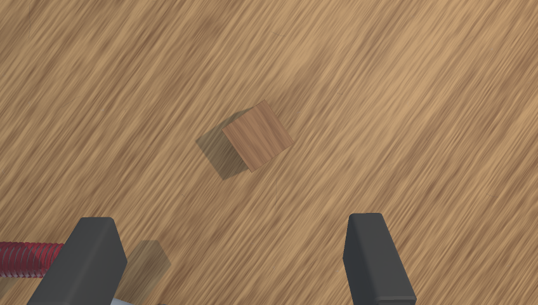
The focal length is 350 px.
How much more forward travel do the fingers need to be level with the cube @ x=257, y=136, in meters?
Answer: The cube @ x=257, y=136 is 0.11 meters ahead.
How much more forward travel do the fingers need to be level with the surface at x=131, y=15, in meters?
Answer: The surface at x=131, y=15 is 0.17 meters ahead.
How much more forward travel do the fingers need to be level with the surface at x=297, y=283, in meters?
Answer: The surface at x=297, y=283 is 0.08 meters ahead.
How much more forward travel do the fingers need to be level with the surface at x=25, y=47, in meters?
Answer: The surface at x=25, y=47 is 0.15 meters ahead.
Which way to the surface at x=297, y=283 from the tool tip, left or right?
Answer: From what I can see, right.
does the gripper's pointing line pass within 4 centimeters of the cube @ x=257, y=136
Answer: yes
